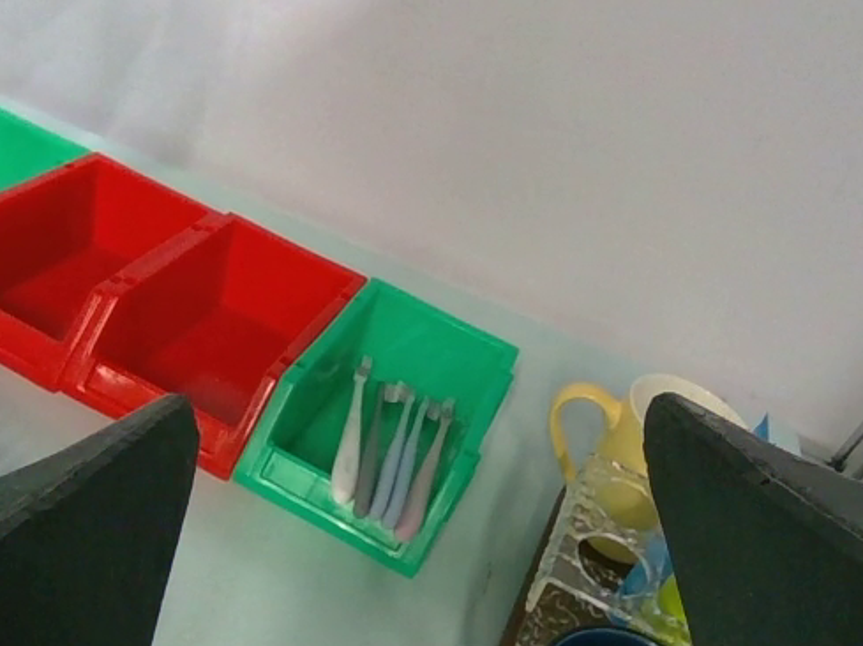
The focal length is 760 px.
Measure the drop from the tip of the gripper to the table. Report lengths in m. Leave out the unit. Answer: 0.276
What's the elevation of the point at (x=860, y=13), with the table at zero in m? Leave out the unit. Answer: 0.336
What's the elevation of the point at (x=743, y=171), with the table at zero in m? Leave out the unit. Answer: 0.198
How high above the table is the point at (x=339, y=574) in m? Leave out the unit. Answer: 0.000
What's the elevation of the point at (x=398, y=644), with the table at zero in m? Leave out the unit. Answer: 0.000
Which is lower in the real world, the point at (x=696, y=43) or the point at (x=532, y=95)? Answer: point at (x=532, y=95)
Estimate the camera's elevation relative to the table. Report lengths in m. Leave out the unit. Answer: 0.373
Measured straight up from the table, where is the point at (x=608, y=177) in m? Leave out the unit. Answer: 0.150
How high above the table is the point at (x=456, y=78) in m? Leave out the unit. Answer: 0.181
